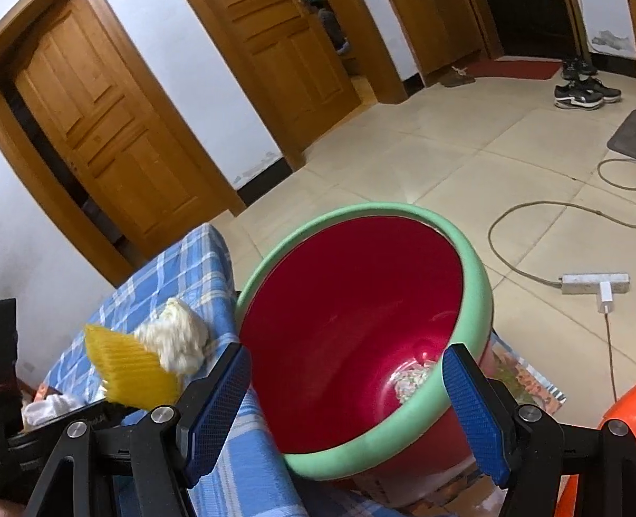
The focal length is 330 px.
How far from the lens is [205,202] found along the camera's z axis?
2.038 meters

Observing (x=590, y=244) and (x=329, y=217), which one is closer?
(x=329, y=217)

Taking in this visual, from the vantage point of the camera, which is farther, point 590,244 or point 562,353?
point 590,244

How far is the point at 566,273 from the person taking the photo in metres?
0.658

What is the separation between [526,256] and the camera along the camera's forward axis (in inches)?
30.06

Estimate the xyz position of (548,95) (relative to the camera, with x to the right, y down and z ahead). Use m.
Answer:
(1.217, -0.902, 1.271)

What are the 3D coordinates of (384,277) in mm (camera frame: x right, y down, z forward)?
(74, 21, 356)

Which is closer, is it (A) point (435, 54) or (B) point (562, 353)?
(B) point (562, 353)

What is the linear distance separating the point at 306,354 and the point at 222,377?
29.1cm

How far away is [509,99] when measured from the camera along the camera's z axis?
55.57 inches

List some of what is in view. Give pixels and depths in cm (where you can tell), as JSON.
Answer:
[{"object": "power strip", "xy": [595, 284], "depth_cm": 55.2}, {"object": "green-rimmed red bin", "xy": [357, 324], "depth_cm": 40.2}, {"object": "net", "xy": [136, 366]}]

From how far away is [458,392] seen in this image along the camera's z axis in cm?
9.3

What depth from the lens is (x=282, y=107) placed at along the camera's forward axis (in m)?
2.015

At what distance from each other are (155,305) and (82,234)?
1755 millimetres

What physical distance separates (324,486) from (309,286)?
0.694 ft

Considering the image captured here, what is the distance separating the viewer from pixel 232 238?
5.724 ft

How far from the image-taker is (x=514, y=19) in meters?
1.643

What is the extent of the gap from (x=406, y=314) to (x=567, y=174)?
0.958m
